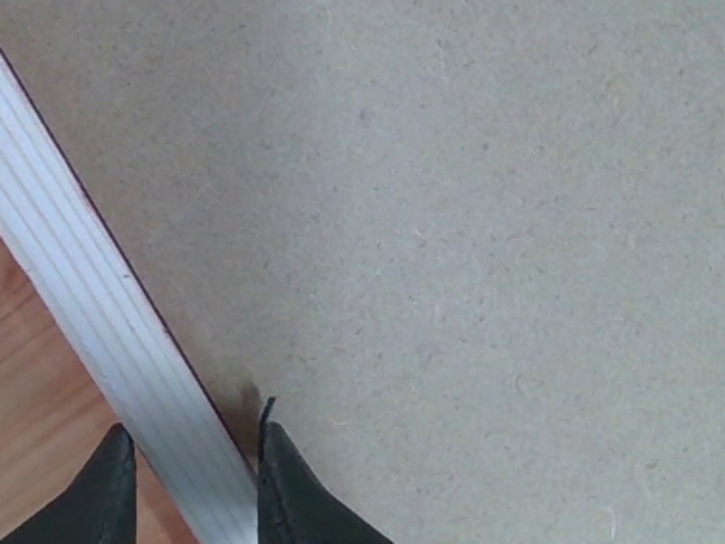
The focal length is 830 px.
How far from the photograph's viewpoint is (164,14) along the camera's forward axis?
0.133 meters

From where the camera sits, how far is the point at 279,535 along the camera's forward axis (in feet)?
0.346

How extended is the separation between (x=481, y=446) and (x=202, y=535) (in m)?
0.060

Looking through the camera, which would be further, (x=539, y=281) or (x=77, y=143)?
(x=539, y=281)

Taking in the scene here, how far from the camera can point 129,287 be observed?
0.136 metres

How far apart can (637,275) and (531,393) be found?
0.031 meters

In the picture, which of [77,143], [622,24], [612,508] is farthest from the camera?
[612,508]

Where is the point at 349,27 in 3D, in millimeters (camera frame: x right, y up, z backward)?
(-3, 41, -144)

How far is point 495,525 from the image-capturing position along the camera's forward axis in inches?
7.10

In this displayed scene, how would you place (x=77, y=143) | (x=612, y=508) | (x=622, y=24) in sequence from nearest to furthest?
1. (x=77, y=143)
2. (x=622, y=24)
3. (x=612, y=508)

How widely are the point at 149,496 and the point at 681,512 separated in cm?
11.9

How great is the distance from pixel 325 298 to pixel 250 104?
3.8 centimetres

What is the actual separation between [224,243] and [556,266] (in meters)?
0.065

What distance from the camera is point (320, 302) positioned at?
0.504ft

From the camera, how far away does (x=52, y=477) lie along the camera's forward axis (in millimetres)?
147

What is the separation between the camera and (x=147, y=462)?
0.473 feet

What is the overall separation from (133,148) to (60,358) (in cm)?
4.0

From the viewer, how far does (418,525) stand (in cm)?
17.4

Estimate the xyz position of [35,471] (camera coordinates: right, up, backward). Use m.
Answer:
(-0.061, -0.037, -0.146)

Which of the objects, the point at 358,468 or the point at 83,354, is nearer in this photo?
the point at 83,354

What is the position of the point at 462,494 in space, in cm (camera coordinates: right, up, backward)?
(2.0, -4.6, -17.6)

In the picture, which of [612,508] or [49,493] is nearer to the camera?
[49,493]

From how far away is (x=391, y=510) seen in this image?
0.560ft
